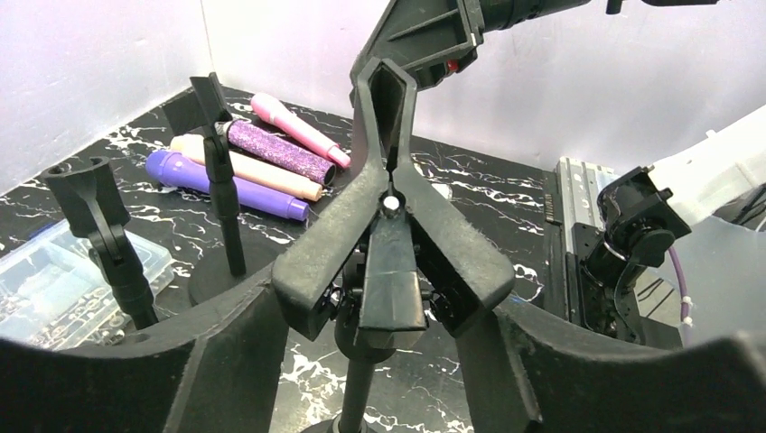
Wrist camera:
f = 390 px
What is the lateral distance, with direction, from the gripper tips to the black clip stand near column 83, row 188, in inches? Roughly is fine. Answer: 7in left or so.
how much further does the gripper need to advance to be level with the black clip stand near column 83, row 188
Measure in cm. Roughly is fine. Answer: It's 8cm.
